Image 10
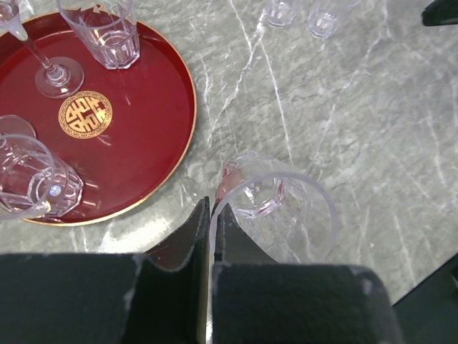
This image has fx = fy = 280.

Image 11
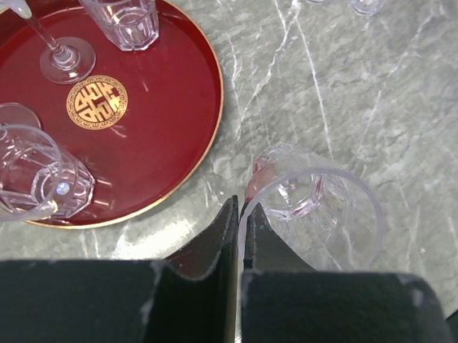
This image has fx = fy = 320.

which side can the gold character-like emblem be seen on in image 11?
left

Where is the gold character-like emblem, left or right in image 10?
left

